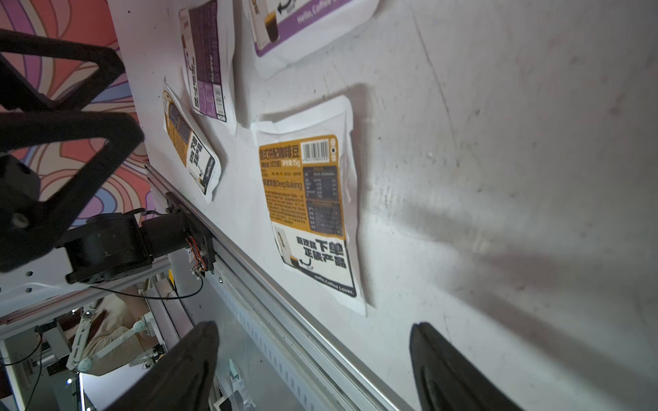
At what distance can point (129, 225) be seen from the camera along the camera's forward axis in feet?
1.174

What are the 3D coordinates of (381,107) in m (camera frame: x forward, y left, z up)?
(0.111, -0.030, 0.044)

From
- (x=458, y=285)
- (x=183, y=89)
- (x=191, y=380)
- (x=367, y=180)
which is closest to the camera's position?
(x=191, y=380)

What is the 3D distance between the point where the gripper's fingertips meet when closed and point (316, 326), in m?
0.123

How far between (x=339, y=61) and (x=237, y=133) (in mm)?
130

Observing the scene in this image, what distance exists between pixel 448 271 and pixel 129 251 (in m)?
0.420

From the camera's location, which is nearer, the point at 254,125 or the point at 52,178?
the point at 254,125

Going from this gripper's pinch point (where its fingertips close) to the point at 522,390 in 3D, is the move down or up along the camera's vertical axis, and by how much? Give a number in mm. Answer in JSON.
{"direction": "down", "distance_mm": 24}

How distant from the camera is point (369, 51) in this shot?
10.7cm

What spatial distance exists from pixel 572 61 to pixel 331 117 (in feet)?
0.284

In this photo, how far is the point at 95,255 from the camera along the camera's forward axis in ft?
1.049

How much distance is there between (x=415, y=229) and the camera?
11.6cm

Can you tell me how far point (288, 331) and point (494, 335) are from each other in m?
0.197

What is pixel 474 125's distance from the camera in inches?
3.45

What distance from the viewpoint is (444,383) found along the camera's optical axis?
7.6cm

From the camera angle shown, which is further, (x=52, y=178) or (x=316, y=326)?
(x=52, y=178)

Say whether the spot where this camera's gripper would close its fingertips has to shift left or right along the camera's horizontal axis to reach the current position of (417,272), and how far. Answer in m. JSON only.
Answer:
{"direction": "right", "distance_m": 0.051}

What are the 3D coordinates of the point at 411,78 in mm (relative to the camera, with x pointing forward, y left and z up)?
(98, -39, 50)

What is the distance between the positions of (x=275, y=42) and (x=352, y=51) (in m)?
0.053

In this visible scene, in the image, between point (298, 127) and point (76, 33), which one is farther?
point (76, 33)

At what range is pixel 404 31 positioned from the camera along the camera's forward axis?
95 millimetres

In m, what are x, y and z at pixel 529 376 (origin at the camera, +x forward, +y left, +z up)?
(0.096, -0.089, -0.067)

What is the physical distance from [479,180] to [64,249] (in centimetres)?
46.4

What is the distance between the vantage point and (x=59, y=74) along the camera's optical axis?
1.510 feet

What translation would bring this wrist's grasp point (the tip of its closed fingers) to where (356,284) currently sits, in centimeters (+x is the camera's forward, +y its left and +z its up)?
(4.7, -2.2, 0.5)

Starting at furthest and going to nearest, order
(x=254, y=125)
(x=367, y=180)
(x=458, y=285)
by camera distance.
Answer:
(x=254, y=125) > (x=367, y=180) > (x=458, y=285)

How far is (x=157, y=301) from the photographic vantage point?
0.729 meters
